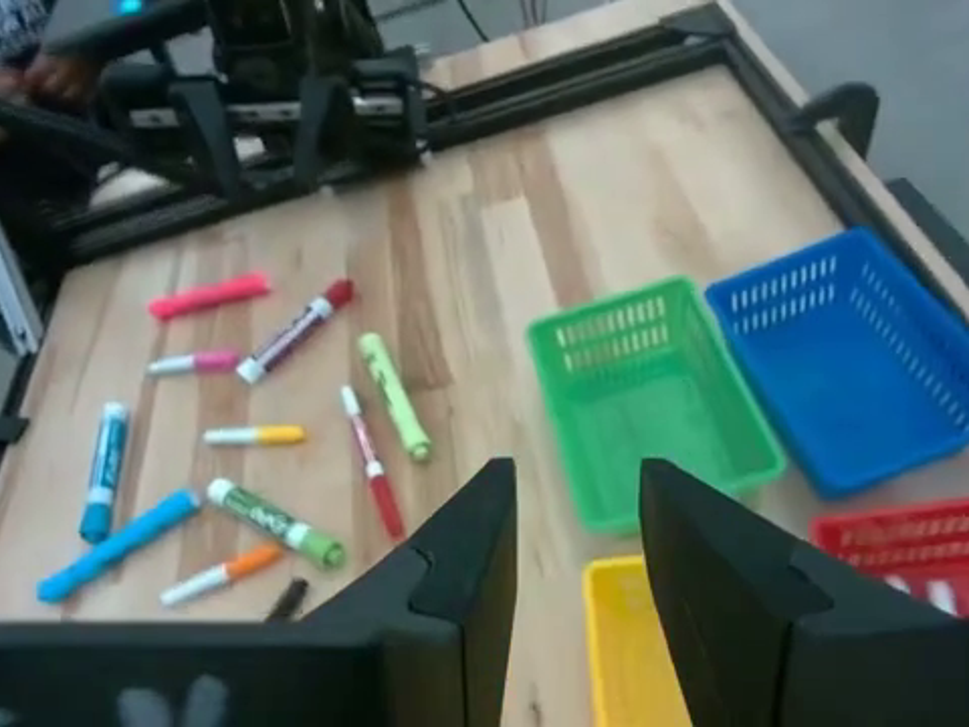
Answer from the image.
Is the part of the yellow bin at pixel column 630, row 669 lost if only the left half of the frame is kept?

yes

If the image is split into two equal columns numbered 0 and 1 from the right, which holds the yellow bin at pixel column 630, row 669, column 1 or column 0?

column 0

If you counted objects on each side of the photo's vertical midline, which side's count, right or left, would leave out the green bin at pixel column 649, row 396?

left

